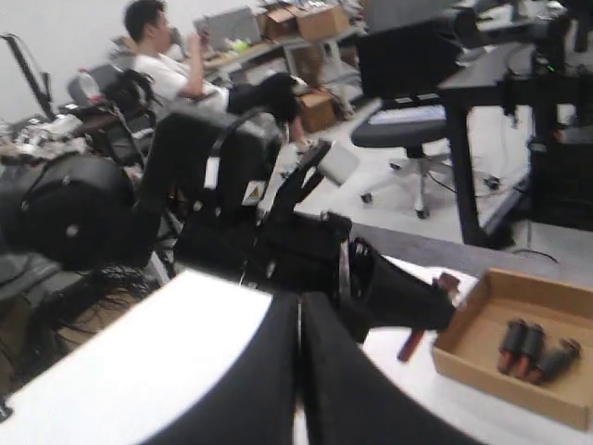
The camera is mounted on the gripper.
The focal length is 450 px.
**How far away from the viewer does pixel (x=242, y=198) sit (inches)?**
~11.8 inches

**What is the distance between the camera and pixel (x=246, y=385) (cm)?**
~7.6 centimeters

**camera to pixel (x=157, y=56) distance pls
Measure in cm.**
~237.4 centimeters

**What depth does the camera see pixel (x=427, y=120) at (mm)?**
~2012 millimeters

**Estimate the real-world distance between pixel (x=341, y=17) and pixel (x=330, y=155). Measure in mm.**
~3382 millimeters

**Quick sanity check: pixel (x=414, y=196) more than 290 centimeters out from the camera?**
no

